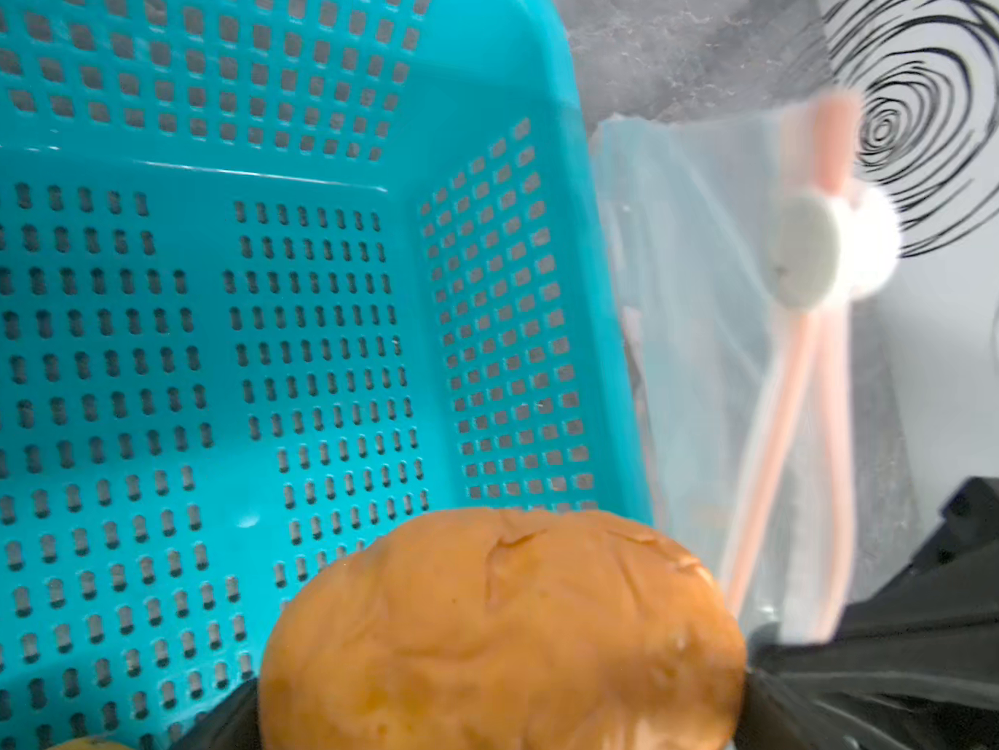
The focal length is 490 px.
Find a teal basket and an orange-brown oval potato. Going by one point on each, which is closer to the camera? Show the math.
Teal basket: at (210, 317), depth ≈ 20.8 cm
Orange-brown oval potato: at (502, 670), depth ≈ 7.4 cm
Compare the depths: 7.4 < 20.8
Closer to the camera: orange-brown oval potato
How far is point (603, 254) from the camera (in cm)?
19.0
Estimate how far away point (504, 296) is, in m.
0.22
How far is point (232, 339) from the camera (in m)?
0.21
